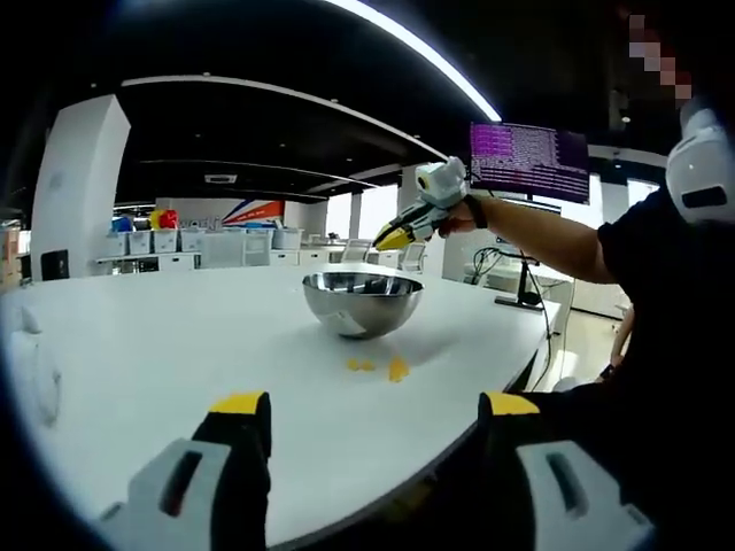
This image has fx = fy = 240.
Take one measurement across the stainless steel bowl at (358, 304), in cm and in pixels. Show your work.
Actual size ~ 15.5 cm
Edge pixels: (309, 305), (416, 305)
Size in pixels = 416 - 309 = 107 px
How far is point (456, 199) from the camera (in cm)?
37.9
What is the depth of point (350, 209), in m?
5.772
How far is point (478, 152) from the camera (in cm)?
95.6
